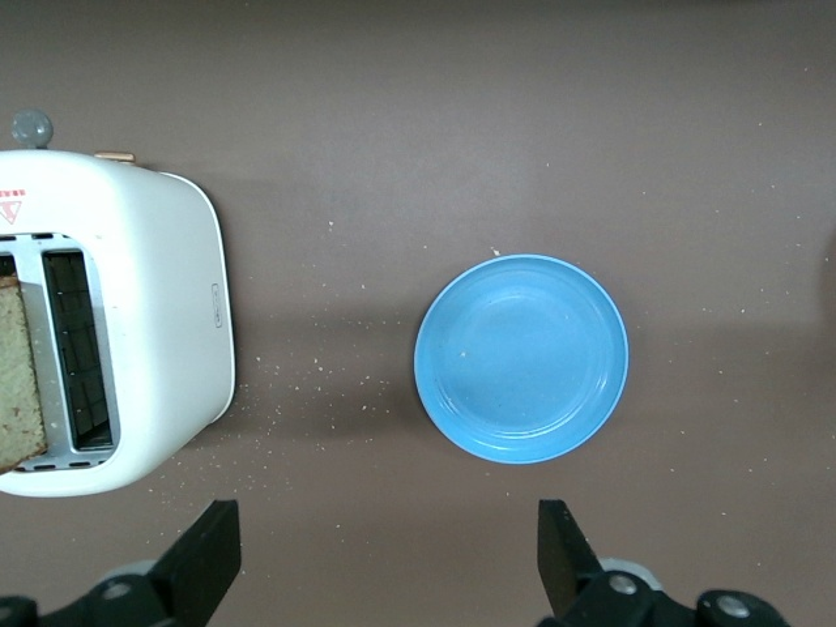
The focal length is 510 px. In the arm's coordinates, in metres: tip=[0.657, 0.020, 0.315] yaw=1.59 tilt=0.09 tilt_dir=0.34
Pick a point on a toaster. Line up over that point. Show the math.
Toaster: at (111, 244)
Going straight down, the gripper lands at: (402, 327)
Error right in the picture ≈ -0.172 m
Error up in the picture ≈ 0.085 m
Picture right, in the arm's axes = (cos(yaw), sin(yaw)) = (cos(1.59), sin(1.59)) = (-0.019, 1.000)
Picture up, in the arm's axes = (-sin(yaw), cos(yaw)) = (-1.000, -0.019)
Move = error right * picture right + error up * picture up = -0.172 * (-0.019, 1.000) + 0.085 * (-1.000, -0.019) = (-0.082, -0.174) m
Goal = tip + move = (0.657, 0.020) + (-0.082, -0.174) = (0.575, -0.154) m
Length of the move = sqrt((-0.082)^2 + (-0.174)^2) = 0.192 m
Lined up already (within 0.02 m)? 0.192 >= 0.02, so no
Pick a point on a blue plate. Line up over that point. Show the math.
Blue plate: at (520, 349)
Going straight down, the gripper lands at: (402, 327)
Error right in the picture ≈ 0.112 m
Error up in the picture ≈ -0.023 m
Picture right, in the arm's axes = (cos(yaw), sin(yaw)) = (cos(1.59), sin(1.59)) = (-0.019, 1.000)
Picture up, in the arm's axes = (-sin(yaw), cos(yaw)) = (-1.000, -0.019)
Move = error right * picture right + error up * picture up = 0.112 * (-0.019, 1.000) + (-0.023) * (-1.000, -0.019) = (0.021, 0.112) m
Goal = tip + move = (0.657, 0.020) + (0.021, 0.112) = (0.678, 0.132) m
Length of the move = sqrt(0.021^2 + 0.112^2) = 0.114 m
Lined up already (within 0.02 m)? 0.114 >= 0.02, so no
